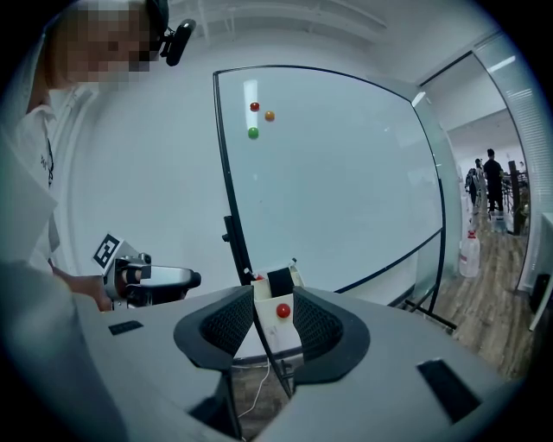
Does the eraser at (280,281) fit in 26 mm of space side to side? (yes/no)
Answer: No.
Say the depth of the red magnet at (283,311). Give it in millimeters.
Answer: 241 mm.
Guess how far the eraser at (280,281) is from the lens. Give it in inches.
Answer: 10.8 in.
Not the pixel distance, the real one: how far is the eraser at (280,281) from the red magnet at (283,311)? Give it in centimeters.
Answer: 6.3 cm.
